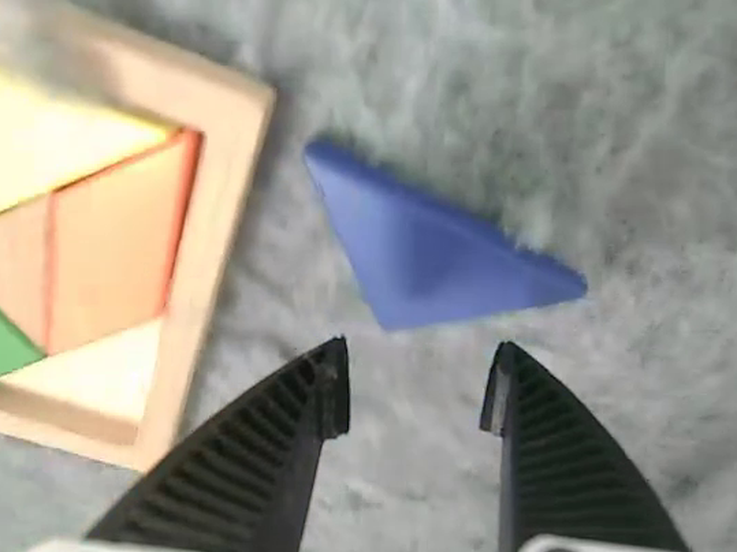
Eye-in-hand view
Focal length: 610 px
* **depth to the dark blue triangle at (425, 256):** 13.3 centimeters
* **camera-to-spot at (356, 205) distance:** 12.7 centimeters
* **the spot at (644, 14) depth (from camera):** 10.6 centimeters
